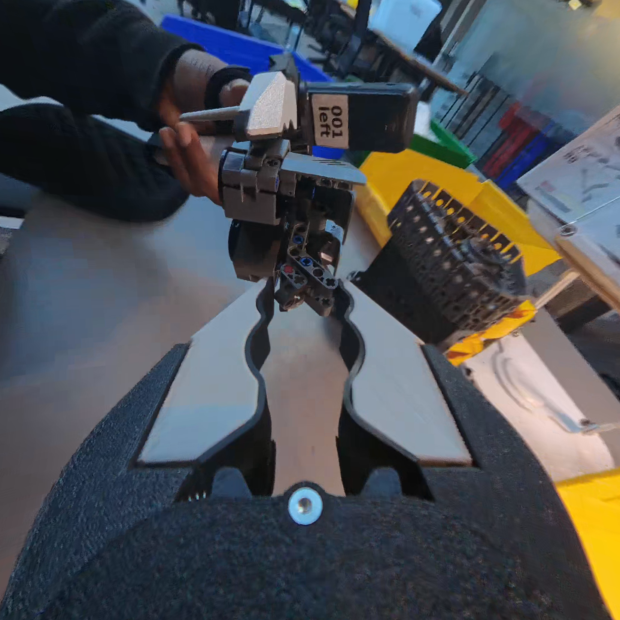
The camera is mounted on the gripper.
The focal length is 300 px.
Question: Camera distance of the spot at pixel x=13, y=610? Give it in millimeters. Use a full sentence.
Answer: The spot at pixel x=13, y=610 has a depth from the camera of 43 millimeters.

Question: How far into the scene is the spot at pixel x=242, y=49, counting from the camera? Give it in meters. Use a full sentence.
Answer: The spot at pixel x=242, y=49 has a depth from the camera of 0.509 meters.

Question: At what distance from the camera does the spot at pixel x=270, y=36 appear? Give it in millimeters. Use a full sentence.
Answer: In camera coordinates, the spot at pixel x=270, y=36 has a depth of 2274 millimeters.

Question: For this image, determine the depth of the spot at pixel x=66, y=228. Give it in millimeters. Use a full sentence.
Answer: The camera is separated from the spot at pixel x=66, y=228 by 261 millimeters.

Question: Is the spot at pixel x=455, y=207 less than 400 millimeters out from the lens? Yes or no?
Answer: yes

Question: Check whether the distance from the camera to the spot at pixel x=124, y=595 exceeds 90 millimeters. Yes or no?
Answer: no

